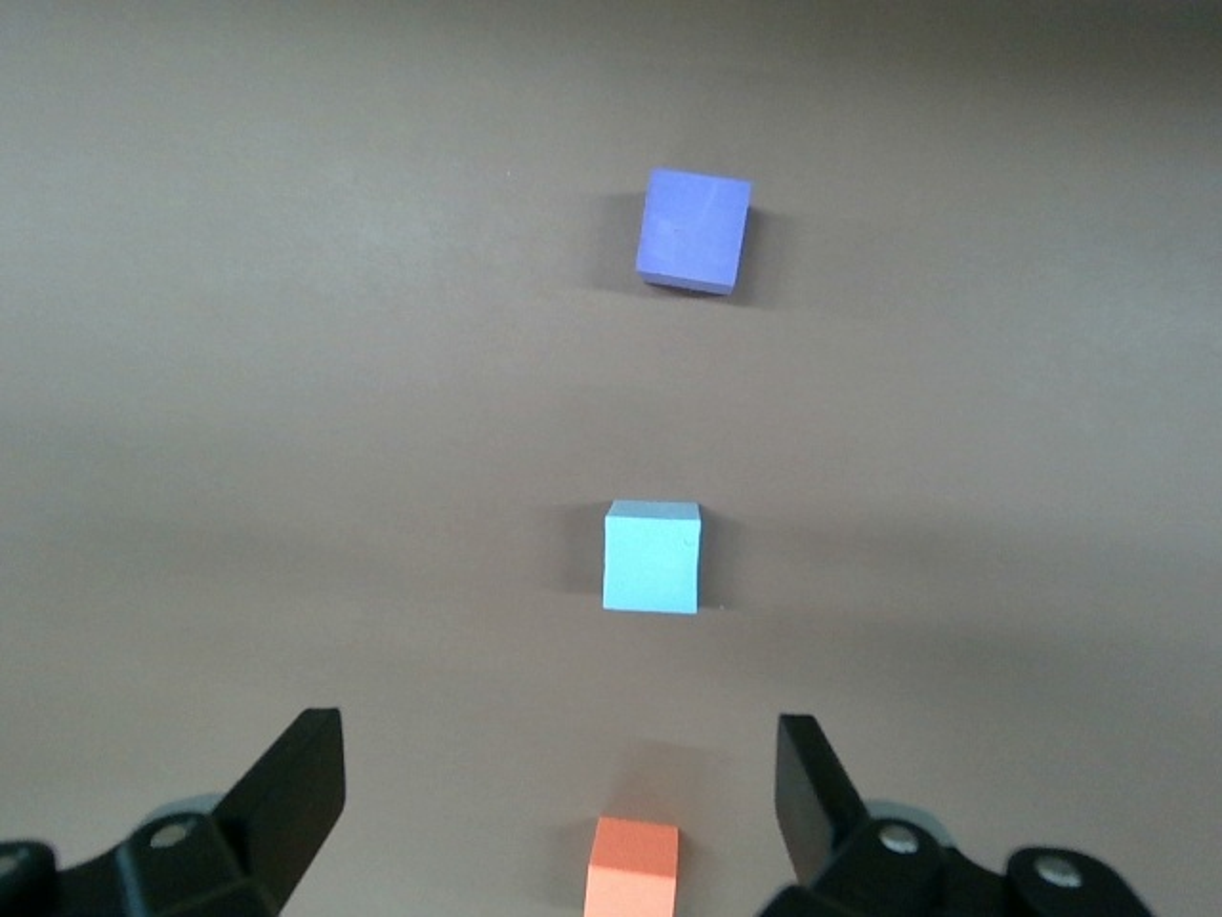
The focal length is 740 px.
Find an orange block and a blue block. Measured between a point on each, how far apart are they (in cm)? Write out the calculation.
Orange block: at (634, 866), depth: about 50.6 cm
Blue block: at (650, 554), depth: about 47.2 cm
Offset in the image plane: about 22.0 cm
Depth offset = 50.6 - 47.2 = 3.4 cm
Straight-line distance = sqrt(offset in the image plane^2 + depth offset^2) = sqrt(22.0^2 + 3.4^2) = 22.3 cm
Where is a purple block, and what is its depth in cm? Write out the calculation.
Location: (692, 230)
Edges: (642, 223), (744, 240)
Apparent size = sqrt((744 - 642)^2 + (240 - 223)^2) = 103 px
True size: about 6.1 cm
Distance from the camera = focal length * true size / apparent size = 740 * 6.1 / 103 = 43.8 cm
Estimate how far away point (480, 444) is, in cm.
52.5
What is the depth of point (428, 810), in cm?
56.8
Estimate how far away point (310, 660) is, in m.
0.56
